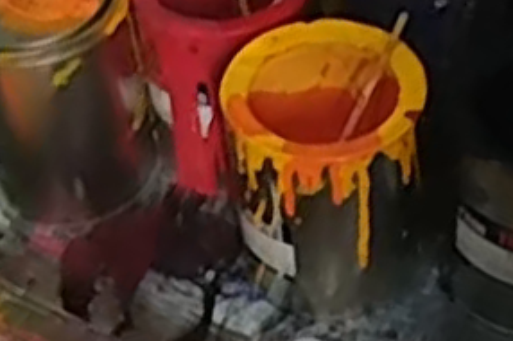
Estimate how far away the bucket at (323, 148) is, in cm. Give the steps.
Opposite edges: (327, 17), (327, 315)
Physical size ≈ 17.6 cm
Apparent size = 315 - 17 = 298 px
Focal length ≈ 1140 px
Distance from the camera = focal length · physical size / apparent size = 1140 · 17.6 / 298 = 67.3 cm
